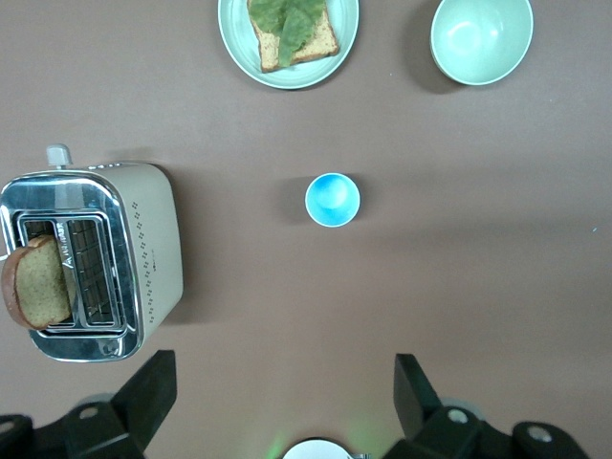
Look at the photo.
How far is it from pixel (338, 95) over to pixel (455, 195), in millimeters? Roughly is fine. Spell it out.
Answer: two hundred forty-eight millimetres
In this picture, how far from the camera is pixel (538, 384), in millimeters? Roughly is fine. Spell it out.
Answer: six hundred eighty-five millimetres
Which one is closer to the lens, pixel (2, 316) or pixel (54, 100), in this image?
Answer: pixel (54, 100)
How far from the camera would you say pixel (338, 95) is, in millimeters? Roughly is fine. Spell it out.
Answer: five hundred sixty-seven millimetres
How far does pixel (210, 247) lie from the point of view of this shot, in millimeters? Roughly is fine. Spell it out.
Answer: six hundred thirty-one millimetres
From where this photo was taken, how far away is pixel (455, 195), in millimeters? Roughly is fine. Spell it out.
Answer: six hundred one millimetres
Guess how far pixel (138, 345) is from the lens. Use millimeters. Roughly is fine. Spell it out.
Answer: four hundred eighty millimetres
